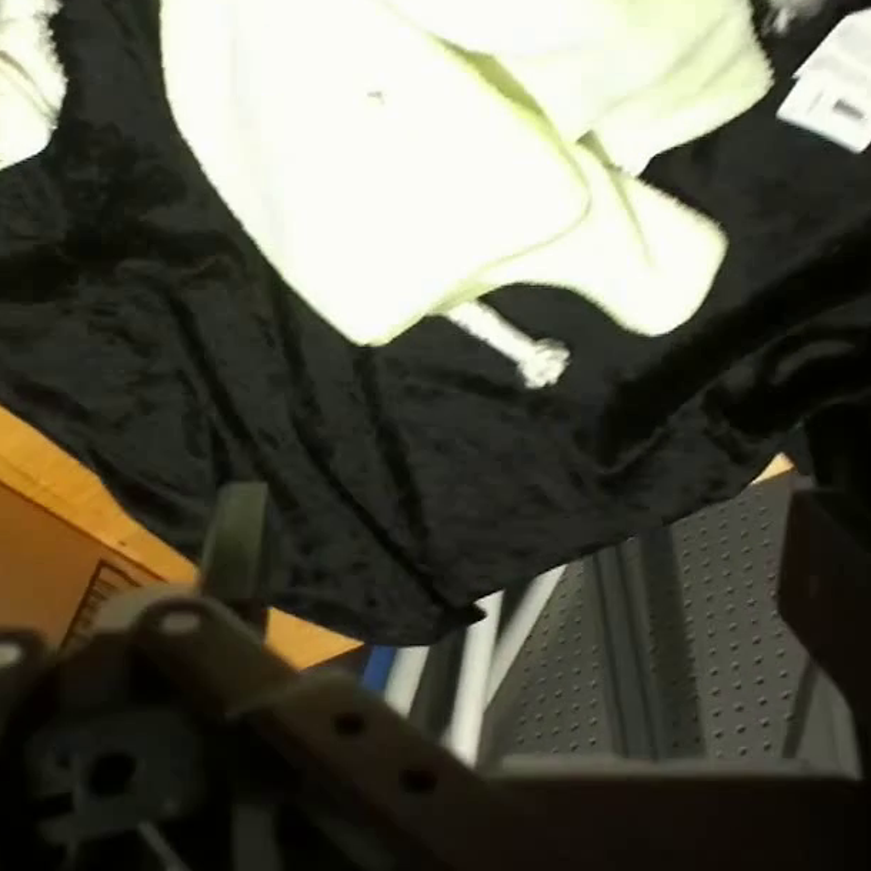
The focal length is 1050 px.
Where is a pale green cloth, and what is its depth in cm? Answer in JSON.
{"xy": [387, 109], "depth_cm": 32.6}
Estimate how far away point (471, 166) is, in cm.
34.0
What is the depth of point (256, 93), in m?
0.343
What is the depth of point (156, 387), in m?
0.522
